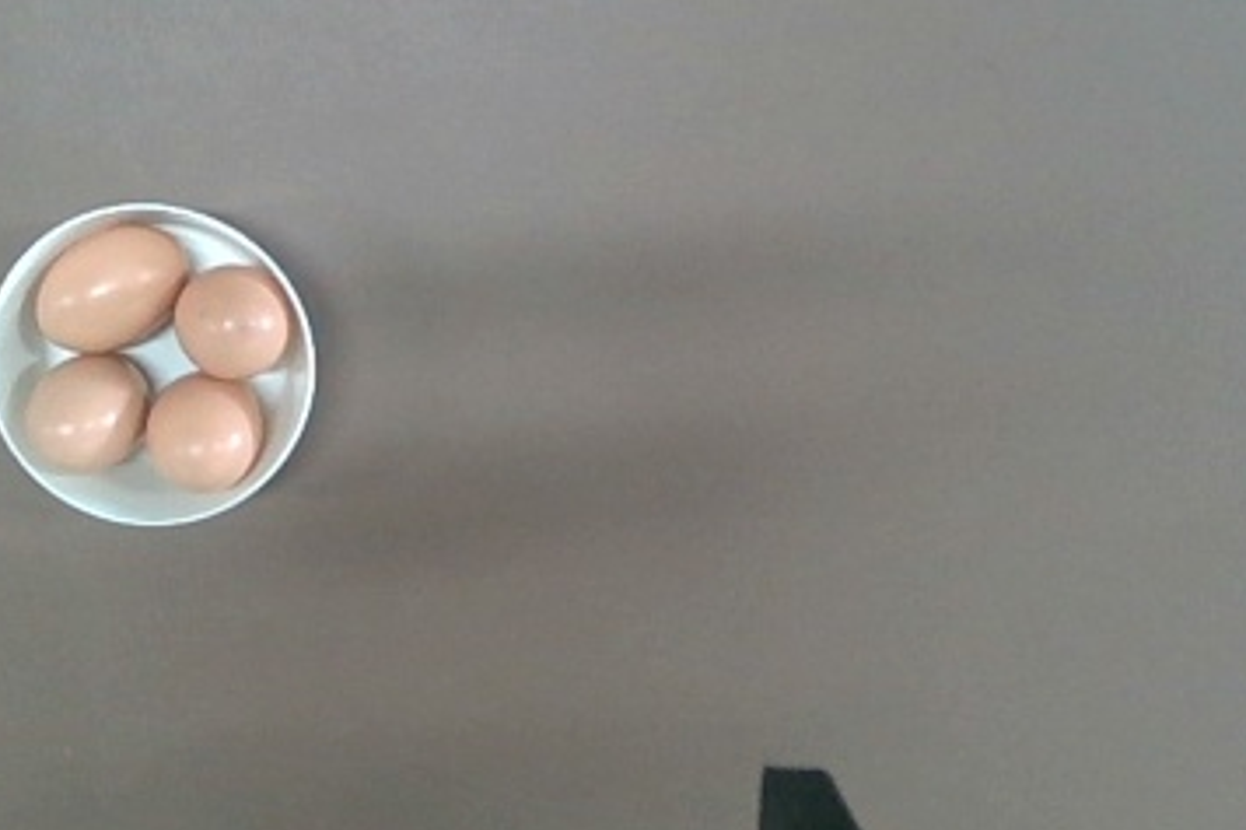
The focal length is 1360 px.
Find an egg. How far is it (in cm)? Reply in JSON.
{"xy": [110, 288], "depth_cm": 49.1}
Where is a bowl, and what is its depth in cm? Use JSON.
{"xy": [124, 492], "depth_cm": 50.4}
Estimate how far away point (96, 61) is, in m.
0.51
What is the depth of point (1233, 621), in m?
0.57
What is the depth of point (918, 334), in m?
0.55
